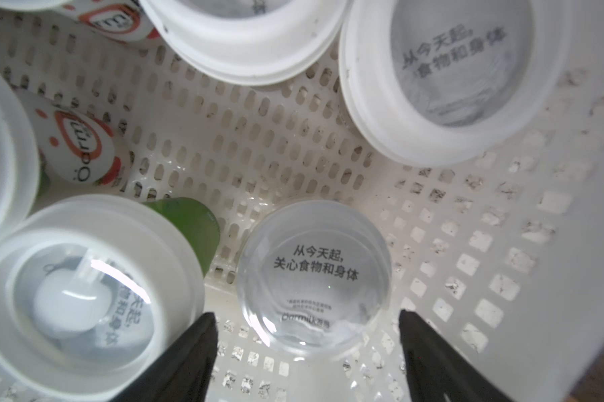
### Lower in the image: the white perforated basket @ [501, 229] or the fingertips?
The fingertips.

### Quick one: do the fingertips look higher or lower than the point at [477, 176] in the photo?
Lower.

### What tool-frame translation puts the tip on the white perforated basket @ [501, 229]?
Right 7.1 centimeters, up 4.2 centimeters, forward 0.6 centimeters.

